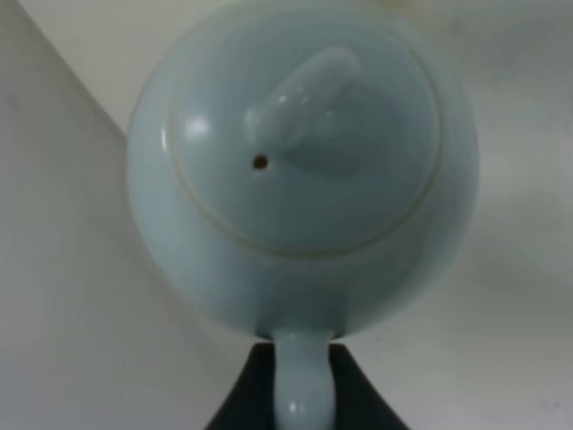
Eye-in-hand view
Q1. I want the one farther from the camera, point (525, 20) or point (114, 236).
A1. point (114, 236)

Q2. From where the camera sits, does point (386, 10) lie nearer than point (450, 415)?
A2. yep

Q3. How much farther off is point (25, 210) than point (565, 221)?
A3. about 12.8 centimeters

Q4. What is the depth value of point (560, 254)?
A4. about 20.8 centimeters

